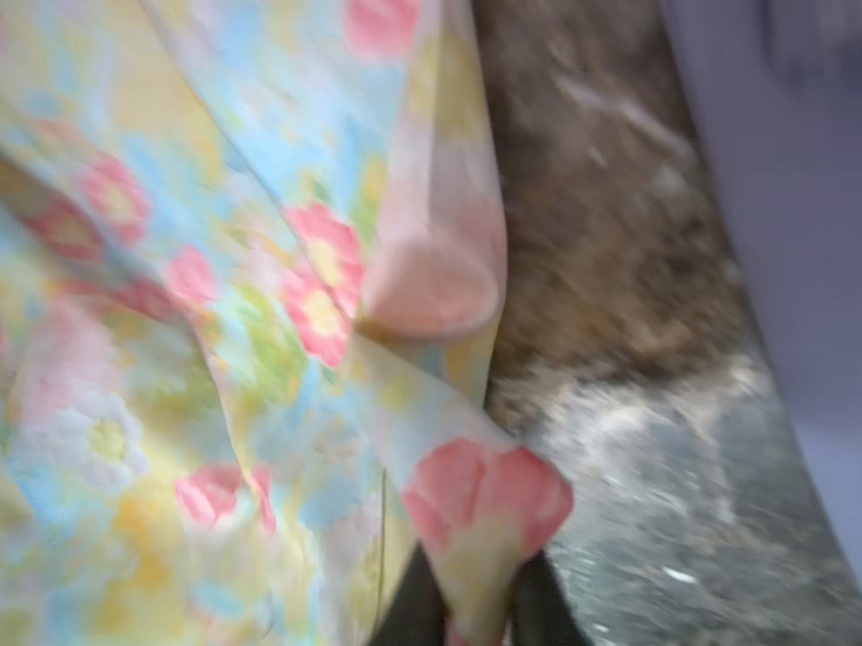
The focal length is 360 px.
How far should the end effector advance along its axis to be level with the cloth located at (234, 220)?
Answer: Around 73 millimeters to go.
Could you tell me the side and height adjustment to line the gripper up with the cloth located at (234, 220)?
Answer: 92 millimeters left and 59 millimeters up should do it.
